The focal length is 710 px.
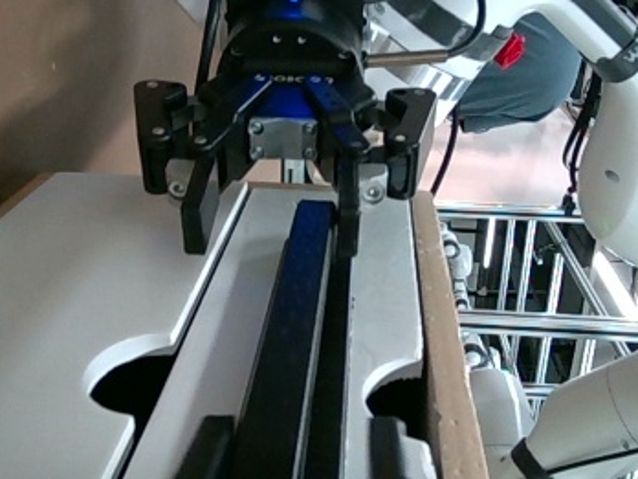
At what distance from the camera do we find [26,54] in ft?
1.17

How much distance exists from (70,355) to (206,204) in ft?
0.28

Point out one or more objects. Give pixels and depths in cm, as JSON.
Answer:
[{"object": "bar", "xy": [286, 366], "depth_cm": 18.0}]

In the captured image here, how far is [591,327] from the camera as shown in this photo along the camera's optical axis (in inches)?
61.16

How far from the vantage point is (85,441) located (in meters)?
0.20

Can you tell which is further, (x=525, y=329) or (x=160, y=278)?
(x=525, y=329)

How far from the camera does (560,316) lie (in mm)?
1537

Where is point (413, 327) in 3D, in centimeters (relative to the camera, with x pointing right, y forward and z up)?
(3.3, 24.8, -3.0)

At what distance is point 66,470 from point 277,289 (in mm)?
74

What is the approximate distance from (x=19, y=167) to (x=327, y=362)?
0.711ft

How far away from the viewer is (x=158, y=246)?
11.88 inches

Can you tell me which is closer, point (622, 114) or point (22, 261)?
point (22, 261)

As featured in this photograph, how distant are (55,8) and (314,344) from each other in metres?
0.28

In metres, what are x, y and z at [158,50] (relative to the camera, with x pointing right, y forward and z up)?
(-0.130, 0.572, 0.154)

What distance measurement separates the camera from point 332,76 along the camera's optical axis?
0.33 metres

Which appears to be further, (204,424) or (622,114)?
(622,114)

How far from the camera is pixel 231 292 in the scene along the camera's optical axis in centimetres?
27.4

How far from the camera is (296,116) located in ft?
1.05
